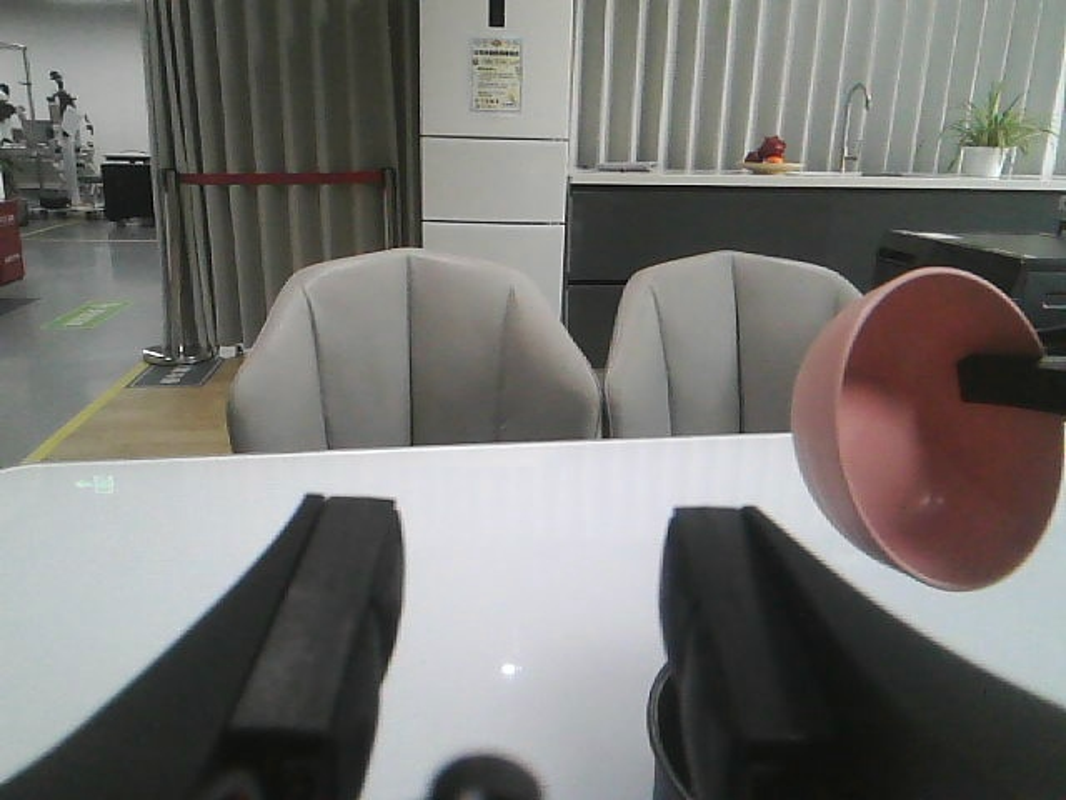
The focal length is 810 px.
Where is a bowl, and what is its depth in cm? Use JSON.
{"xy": [938, 484], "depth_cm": 38.2}
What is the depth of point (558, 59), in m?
3.15
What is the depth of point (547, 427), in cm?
112.8
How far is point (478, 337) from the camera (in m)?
1.16
